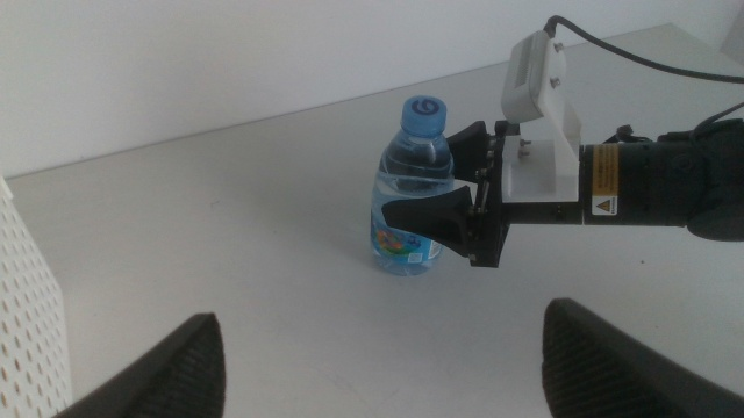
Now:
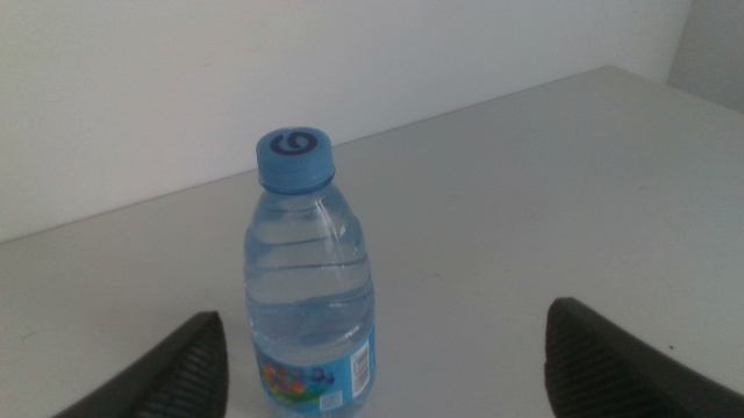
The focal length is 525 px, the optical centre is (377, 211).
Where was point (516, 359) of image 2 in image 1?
[536, 253]
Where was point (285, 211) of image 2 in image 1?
[411, 145]
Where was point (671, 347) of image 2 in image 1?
[645, 261]
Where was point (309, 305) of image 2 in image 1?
[415, 200]
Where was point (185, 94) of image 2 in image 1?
[321, 27]
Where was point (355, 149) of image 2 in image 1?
[439, 78]
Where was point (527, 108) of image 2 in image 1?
[591, 55]
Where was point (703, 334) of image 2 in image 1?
[672, 256]
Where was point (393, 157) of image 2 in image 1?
[470, 89]
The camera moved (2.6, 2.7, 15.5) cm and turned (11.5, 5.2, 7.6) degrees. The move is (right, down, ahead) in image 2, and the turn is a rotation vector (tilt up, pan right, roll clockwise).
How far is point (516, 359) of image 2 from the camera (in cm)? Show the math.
Match in image 1: (536, 253)
Lens distortion: small
With the camera's turn undone = (536, 253) rotated by (-11.5, -5.2, -7.6) degrees = (501, 341)
Disparity in y = 341 - 359 = -18 px
Pixels from centre = 341 - 211 = 130 px
Depth = (focal length * move down - pixels from centre * move ahead) / disparity = (525 * 2.7 - 130 * 15.5) / (-18) = (1417.5 - 2015) / (-18) = -597.5 / (-18) = 33.2 cm
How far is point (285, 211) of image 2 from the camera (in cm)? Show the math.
Match in image 1: (411, 145)
Lens distortion: small
With the camera's turn undone = (411, 145) rotated by (-11.5, -5.2, -7.6) degrees = (361, 250)
Disparity in x = 361 - 285 = 76 px
Pixels from centre = 361 - 377 = -16 px
Depth = (focal length * move right - pixels from centre * move ahead) / disparity = (525 * 2.6 - (-16) * 15.5) / 76 = (1365 - (-248)) / 76 = 1613 / 76 = 21.2 cm
